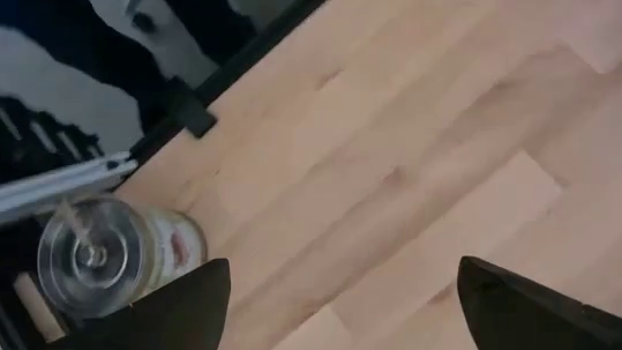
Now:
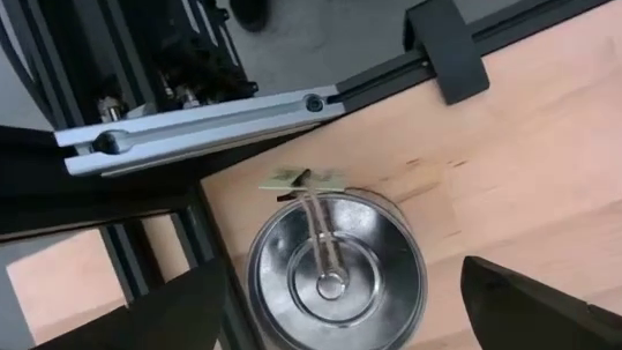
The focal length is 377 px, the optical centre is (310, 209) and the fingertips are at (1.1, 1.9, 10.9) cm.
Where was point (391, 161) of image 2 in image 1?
[175, 185]
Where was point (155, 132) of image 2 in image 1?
out of view
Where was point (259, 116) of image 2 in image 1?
[69, 180]
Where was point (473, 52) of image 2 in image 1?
[199, 105]
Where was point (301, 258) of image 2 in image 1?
[73, 249]
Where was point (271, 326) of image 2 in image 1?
[66, 305]
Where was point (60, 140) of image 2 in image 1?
out of view
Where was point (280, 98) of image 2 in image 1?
[84, 167]
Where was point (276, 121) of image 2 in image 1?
[82, 181]
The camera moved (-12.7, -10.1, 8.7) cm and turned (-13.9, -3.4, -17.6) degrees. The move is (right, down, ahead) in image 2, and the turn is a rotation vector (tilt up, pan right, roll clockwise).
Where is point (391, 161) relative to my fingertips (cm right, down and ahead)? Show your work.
Match in image 1: (175, 185)
Lens distortion: small
Without the rotation = (175, 185) rotated by (13.9, 3.4, 17.6) degrees = (221, 54)
Shift in x = 221 − 391 = -170 px
Pixels from centre = 221 − 310 = -89 px
Depth = (focal length × move right − pixels from centre × move ahead) / shift = (377 × (-12.7) − (-89) × 8.7) / (-170) = (-4787.9 − (-774.3)) / (-170) = -4013.6 / (-170) = 23.6 cm
Right of the camera = (x − centre x) × depth / focal length = (391 − 310) × 23.6 / 377 = 5.1 cm
Down from the camera = (y − centre y) × depth / focal length = (161 − 209) × 23.6 / 377 = -3.0 cm
Offset = (right, down, depth) − fingertips = (5.1, -3.0, 23.6) − (1.1, 1.9, 10.9) = (4.0, -4.9, 12.7) cm
Would the fingertips close on that exact spot? no
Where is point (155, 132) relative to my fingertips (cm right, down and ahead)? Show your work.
Match in image 1: out of view, so can't triangulate
Estimated depth ≈ 18.1 cm
Right of the camera = (x − centre x) × depth / focal length = (155 − 310) × 18.1 / 377 = -7.4 cm
Down from the camera = (y − centre y) × depth / focal length = (132 − 209) × 18.1 / 377 = -3.7 cm
Offset = (right, down, depth) − fingertips = (-7.4, -3.7, 18.1) − (1.1, 1.9, 10.9) = (-8.5, -5.6, 7.2) cm
Would the fingertips close on that exact spot? no
